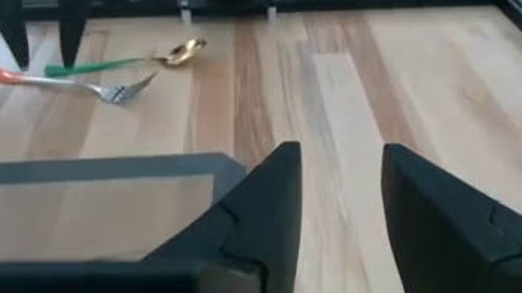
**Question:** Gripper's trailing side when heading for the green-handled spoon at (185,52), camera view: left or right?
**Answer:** right

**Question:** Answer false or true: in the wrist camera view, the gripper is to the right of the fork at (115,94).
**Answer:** true

